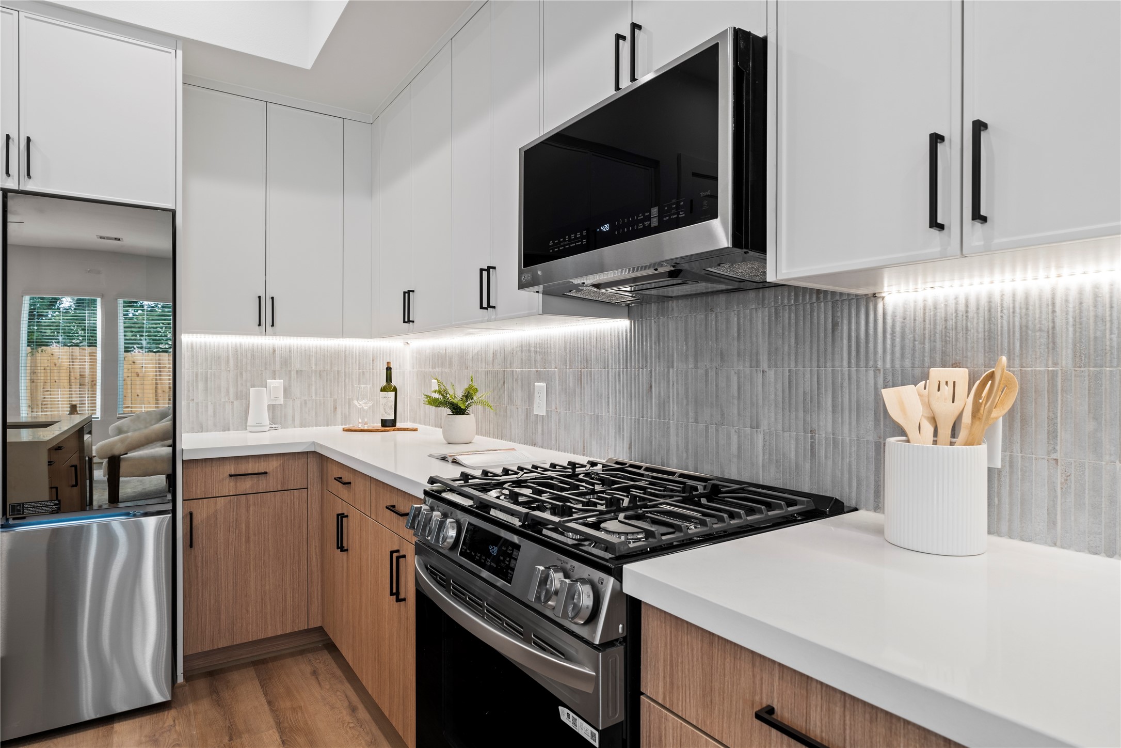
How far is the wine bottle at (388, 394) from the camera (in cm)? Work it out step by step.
Edges: (388, 361), (388, 427)
Real span: about 33.0 cm
Apparent span = 427 - 361 = 66 px
Focal length: about 620 px
Depth = focal length * real span / apparent span = 620 * 33.0 / 66 = 310.0 cm
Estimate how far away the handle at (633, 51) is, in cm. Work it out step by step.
Edges: (635, 22), (635, 81)
Real span: about 13.2 cm
Apparent span = 81 - 22 = 59 px
Depth = focal length * real span / apparent span = 620 * 13.2 / 59 = 138.7 cm
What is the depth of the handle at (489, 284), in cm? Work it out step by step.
Edges: (491, 265), (491, 309)
Real span: about 13.9 cm
Apparent span = 309 - 265 = 44 px
Depth = focal length * real span / apparent span = 620 * 13.9 / 44 = 195.9 cm
